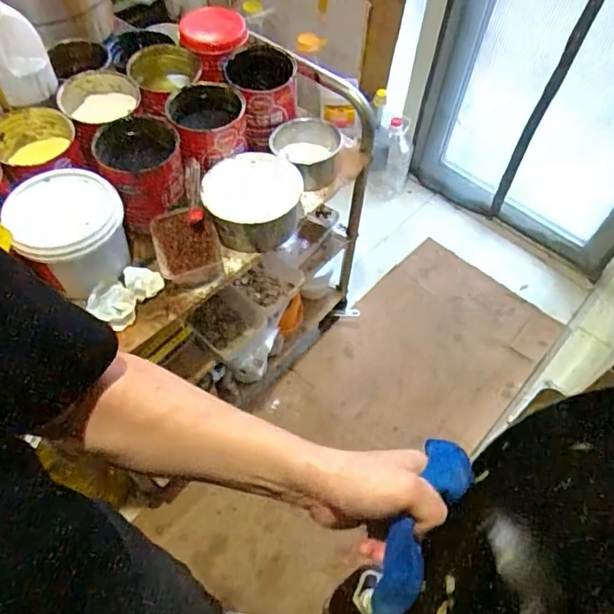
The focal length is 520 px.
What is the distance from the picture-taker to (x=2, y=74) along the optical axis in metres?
0.921

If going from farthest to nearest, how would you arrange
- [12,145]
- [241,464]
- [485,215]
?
[485,215]
[12,145]
[241,464]

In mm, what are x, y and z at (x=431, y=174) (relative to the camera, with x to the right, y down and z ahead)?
(475, -503, 1999)

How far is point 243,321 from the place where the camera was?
50.07 inches

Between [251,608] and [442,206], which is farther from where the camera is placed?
[442,206]

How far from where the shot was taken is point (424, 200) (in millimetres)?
2007

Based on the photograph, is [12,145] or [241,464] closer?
[241,464]

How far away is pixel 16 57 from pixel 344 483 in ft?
2.965

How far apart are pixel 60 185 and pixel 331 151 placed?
0.537 m

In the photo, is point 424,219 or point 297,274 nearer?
point 297,274

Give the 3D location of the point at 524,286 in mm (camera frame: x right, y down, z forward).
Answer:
(758, -70, 1827)

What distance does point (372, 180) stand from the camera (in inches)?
81.55

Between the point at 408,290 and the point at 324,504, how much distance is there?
1502 mm

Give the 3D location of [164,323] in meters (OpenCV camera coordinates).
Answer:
(-0.256, 0.030, 0.937)

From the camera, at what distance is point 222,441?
0.432 metres

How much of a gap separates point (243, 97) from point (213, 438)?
2.513 ft

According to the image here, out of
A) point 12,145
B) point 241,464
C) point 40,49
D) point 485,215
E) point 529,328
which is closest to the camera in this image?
point 241,464

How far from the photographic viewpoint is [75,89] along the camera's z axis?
1000 millimetres

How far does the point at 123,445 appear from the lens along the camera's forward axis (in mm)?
441

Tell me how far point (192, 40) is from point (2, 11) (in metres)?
0.344

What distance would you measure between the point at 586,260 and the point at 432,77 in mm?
854

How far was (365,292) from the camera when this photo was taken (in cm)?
187.0

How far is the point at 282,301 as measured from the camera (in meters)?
1.297
